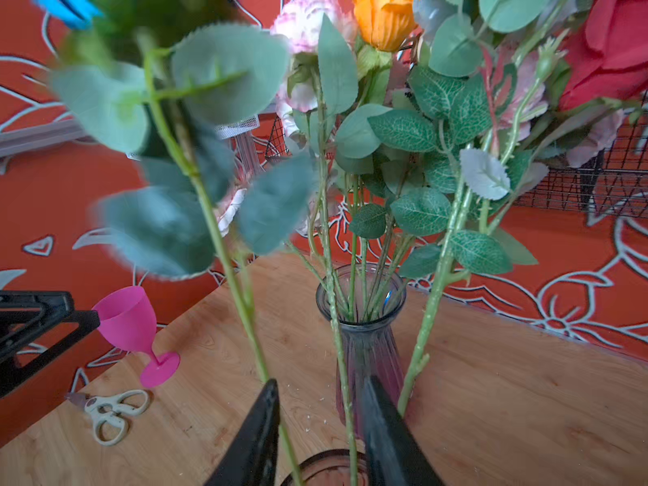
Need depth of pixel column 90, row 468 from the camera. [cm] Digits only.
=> 41.9
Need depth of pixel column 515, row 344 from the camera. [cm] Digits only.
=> 46.7
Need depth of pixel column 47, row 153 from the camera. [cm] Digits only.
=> 47.8
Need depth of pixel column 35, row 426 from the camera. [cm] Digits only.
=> 49.2
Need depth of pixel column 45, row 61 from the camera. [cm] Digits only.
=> 45.5
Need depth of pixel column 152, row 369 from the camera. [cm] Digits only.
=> 54.7
